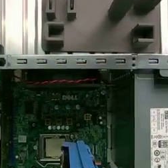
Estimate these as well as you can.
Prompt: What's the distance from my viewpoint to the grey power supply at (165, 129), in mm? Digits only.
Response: 314

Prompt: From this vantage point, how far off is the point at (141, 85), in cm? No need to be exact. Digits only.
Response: 31

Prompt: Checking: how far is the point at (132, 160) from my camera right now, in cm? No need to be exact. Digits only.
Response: 32

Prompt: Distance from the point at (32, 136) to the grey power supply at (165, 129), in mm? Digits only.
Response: 224

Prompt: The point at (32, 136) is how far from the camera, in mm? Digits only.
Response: 437

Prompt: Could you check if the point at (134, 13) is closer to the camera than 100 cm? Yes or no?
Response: yes

